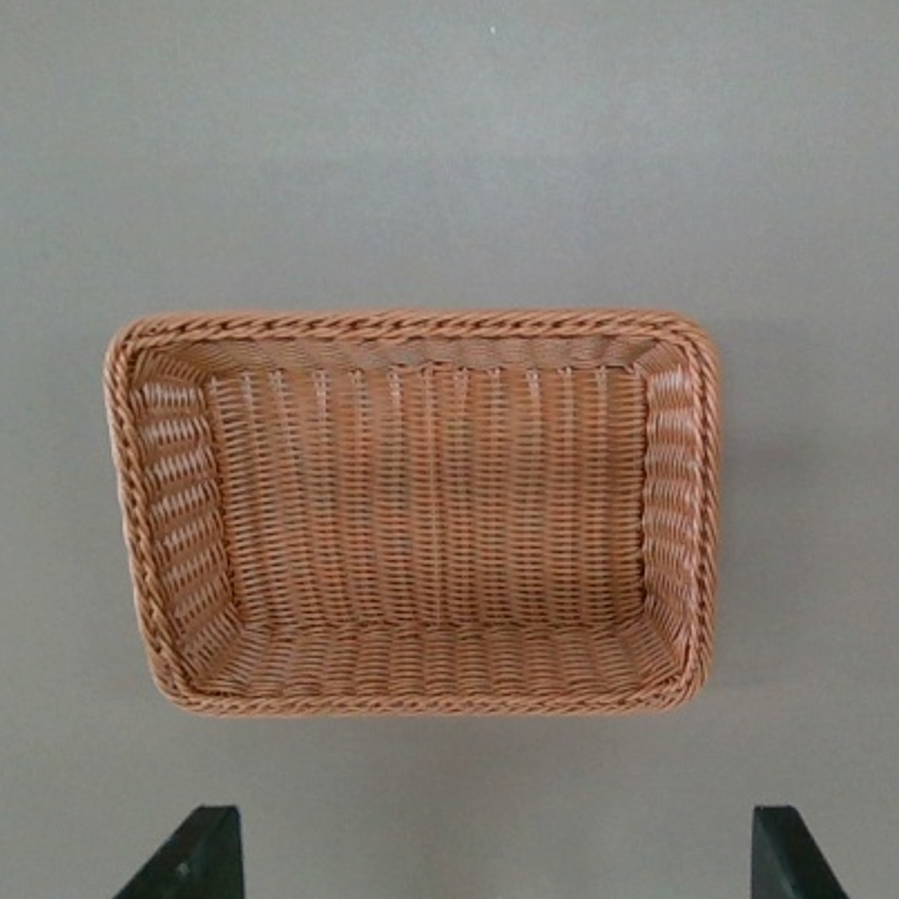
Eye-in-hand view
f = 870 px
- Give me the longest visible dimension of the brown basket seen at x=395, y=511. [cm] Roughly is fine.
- 34 centimeters
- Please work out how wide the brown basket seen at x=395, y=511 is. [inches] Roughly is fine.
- 9 inches
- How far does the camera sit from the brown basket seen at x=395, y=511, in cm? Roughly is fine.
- 56 centimeters
